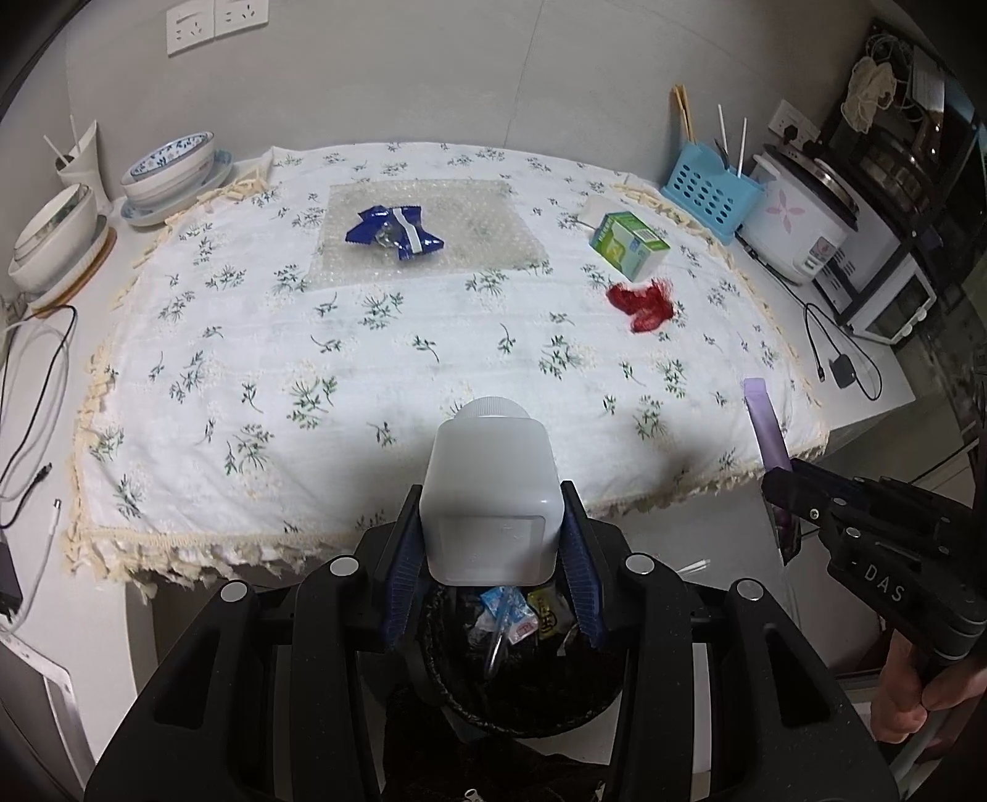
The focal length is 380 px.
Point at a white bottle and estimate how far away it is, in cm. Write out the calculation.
Position in the image: (491, 505)
Edge pixels: (422, 491), (560, 491)
Size in pixels = 560 − 422 = 138 px
Real size ≈ 3.7 cm
Depth = focal length × real size / size in pixels = 380 × 3.7 / 138 = 10.2 cm
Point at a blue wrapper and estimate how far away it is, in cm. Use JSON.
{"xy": [392, 226], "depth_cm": 32.0}
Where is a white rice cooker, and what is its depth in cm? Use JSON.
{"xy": [786, 221], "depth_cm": 45.6}
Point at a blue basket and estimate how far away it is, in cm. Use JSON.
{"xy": [717, 196], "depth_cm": 48.5}
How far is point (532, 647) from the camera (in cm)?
55.9
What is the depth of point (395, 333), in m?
0.30
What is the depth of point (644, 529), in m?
1.14
